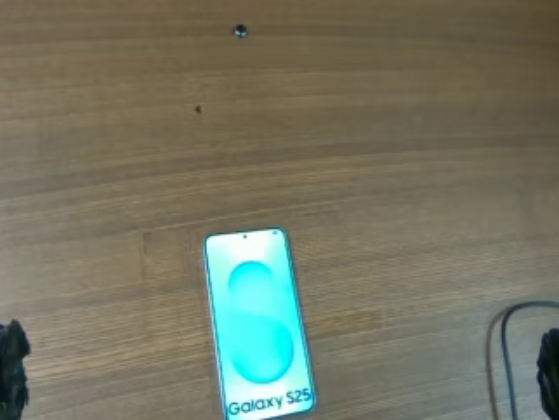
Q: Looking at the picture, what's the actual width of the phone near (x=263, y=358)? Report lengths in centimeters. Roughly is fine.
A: 7 centimeters
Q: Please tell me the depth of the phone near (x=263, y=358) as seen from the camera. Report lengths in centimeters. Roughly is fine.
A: 43 centimeters
